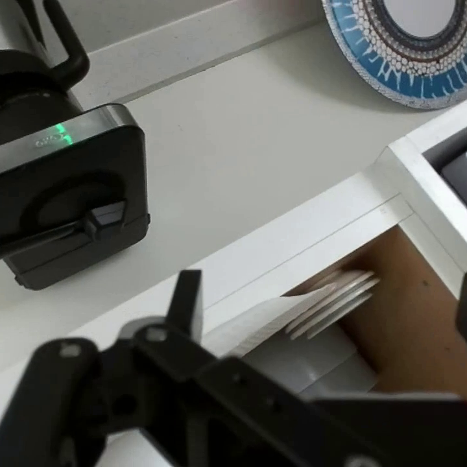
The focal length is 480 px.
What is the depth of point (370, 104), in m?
0.845
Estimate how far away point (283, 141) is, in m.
0.790
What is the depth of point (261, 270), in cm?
33.1
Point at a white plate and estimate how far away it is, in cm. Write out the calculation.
Location: (362, 287)
Endpoints: (290, 336), (375, 278)
Size in pixels = √((375 - 290)² + (336 - 278)²) = 103 px
Real size ≈ 8.3 cm
Depth = focal length · real size / size in pixels = 480 · 8.3 / 103 = 38.7 cm
